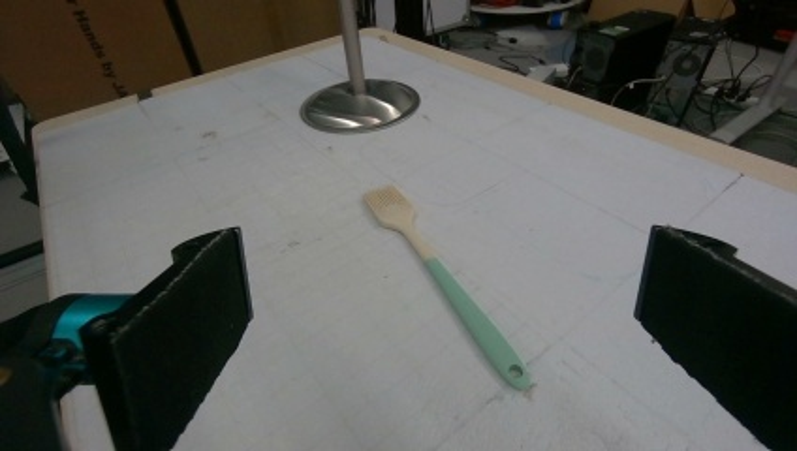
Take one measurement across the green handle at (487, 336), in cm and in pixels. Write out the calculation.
Real size ≈ 10.5 cm
Edge pixels: (430, 260), (526, 388)
Size in pixels = √((526 − 430)² + (388 − 260)²) = 160 px
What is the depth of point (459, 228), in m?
0.323
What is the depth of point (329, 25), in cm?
214.8
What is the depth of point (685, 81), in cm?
148.0
